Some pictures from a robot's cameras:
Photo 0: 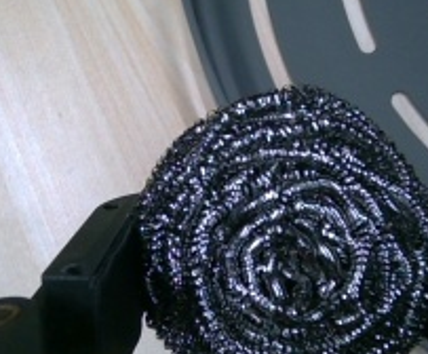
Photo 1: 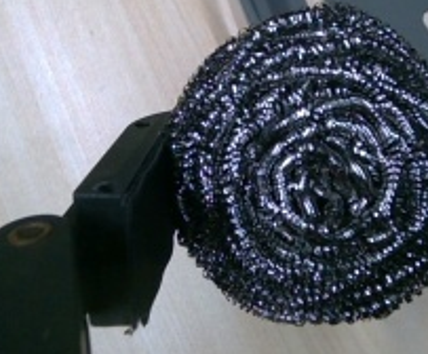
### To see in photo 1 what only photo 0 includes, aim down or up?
up

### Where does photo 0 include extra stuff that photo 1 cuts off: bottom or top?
top

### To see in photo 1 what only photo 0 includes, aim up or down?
up

